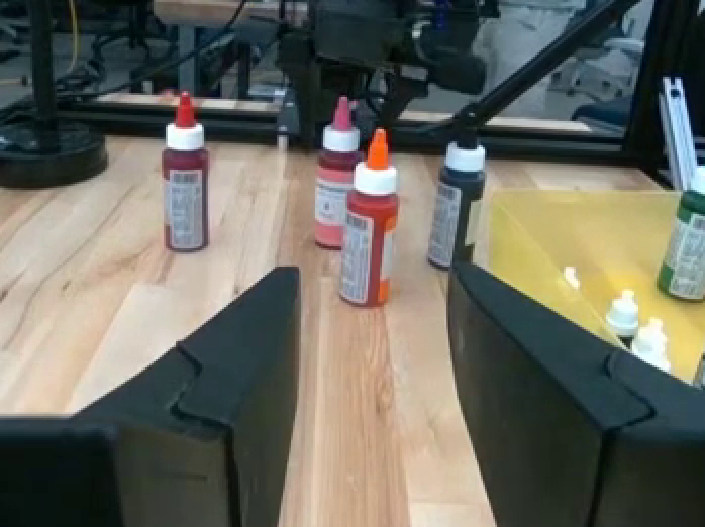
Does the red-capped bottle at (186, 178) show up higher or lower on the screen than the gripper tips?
higher
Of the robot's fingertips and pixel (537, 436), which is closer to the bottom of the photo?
pixel (537, 436)
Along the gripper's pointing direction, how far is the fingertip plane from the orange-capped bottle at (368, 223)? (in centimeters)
29.5
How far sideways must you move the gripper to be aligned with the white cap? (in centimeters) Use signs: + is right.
+9.4
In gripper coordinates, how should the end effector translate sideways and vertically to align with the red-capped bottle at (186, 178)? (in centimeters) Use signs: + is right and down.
[-11.0, +10.7]
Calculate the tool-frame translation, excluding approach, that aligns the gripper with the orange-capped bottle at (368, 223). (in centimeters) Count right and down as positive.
[+2.0, +11.4]
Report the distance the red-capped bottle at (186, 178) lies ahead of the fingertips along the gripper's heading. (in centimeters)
36.0
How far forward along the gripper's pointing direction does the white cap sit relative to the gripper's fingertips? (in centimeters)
35.8
